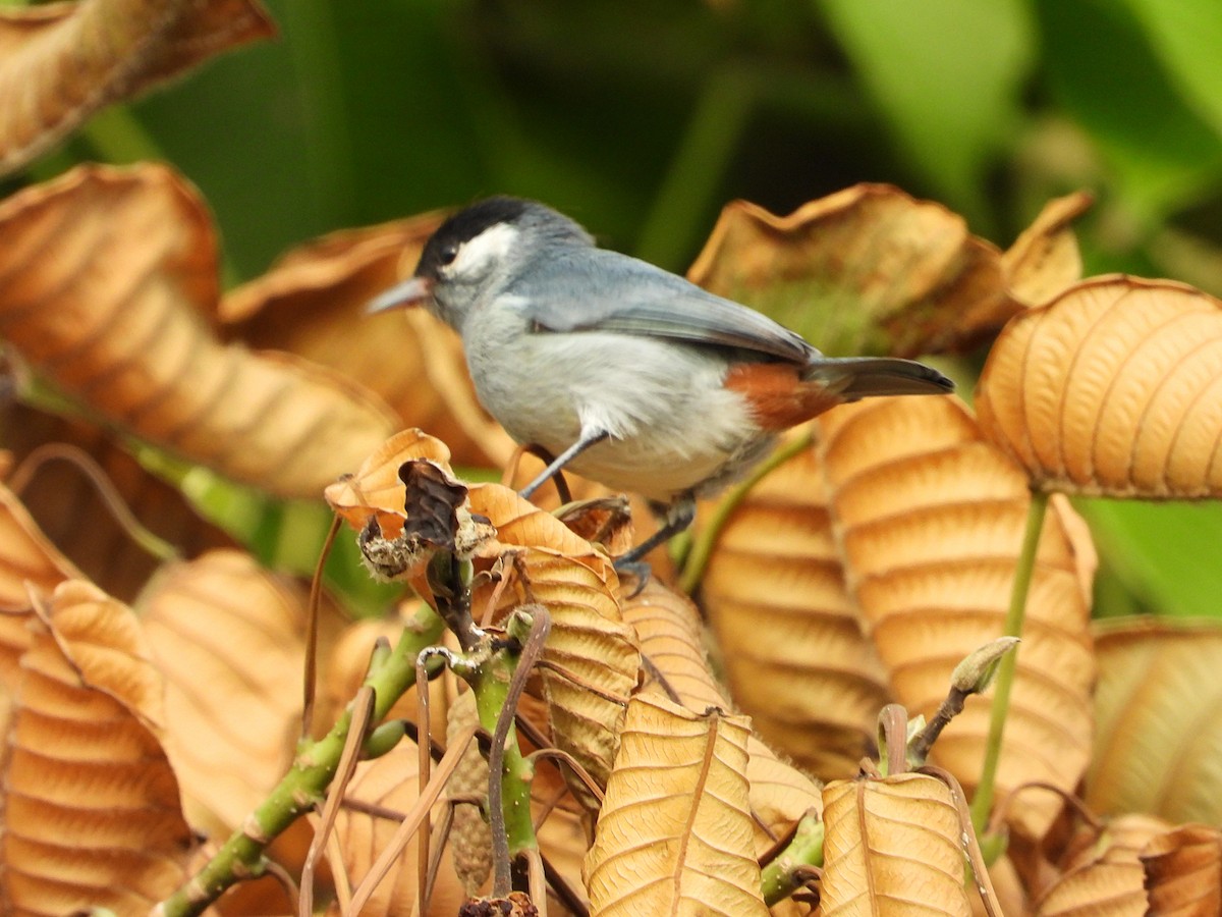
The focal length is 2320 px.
**need distance the green stem at pixel (x=1008, y=660) to the small bird at pixel (x=628, y=359)
A) 17.3 cm B) 9.6 cm C) 31.0 cm**
B

**Need depth of the small bird at pixel (x=628, y=359) from the camera.
A) 41.1 cm B) 29.1 cm**
A

**20 cm: is the yellow-brown leaf at pixel (x=961, y=585) farther than that from the camera?
A) Yes B) No**
A

**Given pixel (x=235, y=398) and the green stem at pixel (x=1008, y=660), return the one farther from the camera.
A) the green stem at pixel (x=1008, y=660) B) pixel (x=235, y=398)**
B

**Quick one: depth of pixel (x=858, y=473)?
A) 72.8 cm B) 19.5 cm C) 37.6 cm**
C

